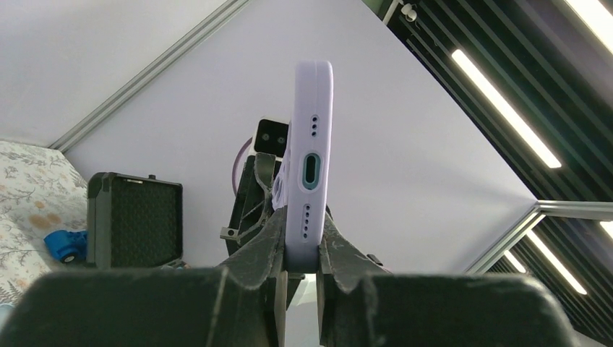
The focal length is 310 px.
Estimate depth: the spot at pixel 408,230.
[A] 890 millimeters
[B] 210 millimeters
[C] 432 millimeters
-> [A] 890 millimeters
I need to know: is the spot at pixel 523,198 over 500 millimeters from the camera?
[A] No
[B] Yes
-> [B] Yes
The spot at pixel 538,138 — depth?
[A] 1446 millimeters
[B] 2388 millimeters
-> [B] 2388 millimeters
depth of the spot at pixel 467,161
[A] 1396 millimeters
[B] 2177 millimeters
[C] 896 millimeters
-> [C] 896 millimeters
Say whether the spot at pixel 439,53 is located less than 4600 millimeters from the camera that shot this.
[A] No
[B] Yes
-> [B] Yes
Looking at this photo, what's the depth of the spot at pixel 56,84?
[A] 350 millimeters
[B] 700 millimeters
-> [B] 700 millimeters
